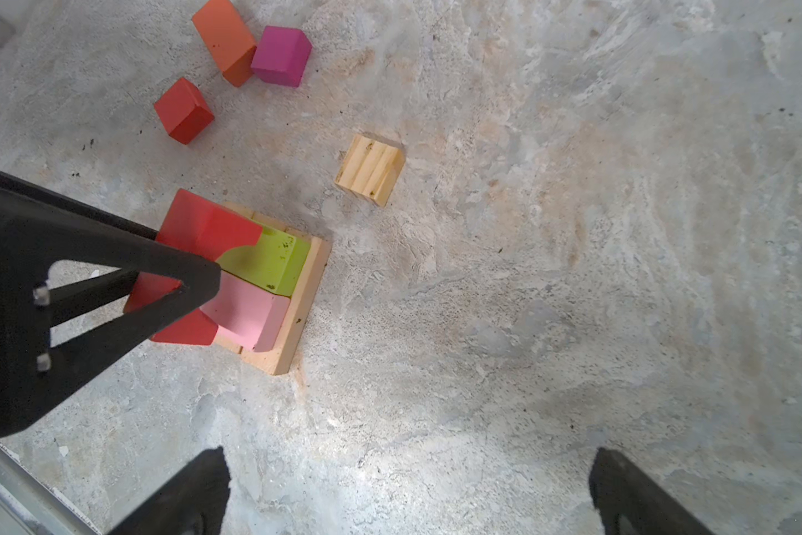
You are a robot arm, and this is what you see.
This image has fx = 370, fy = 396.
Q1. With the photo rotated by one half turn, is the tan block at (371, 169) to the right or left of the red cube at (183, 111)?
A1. left

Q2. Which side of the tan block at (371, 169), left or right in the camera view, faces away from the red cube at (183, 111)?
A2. right

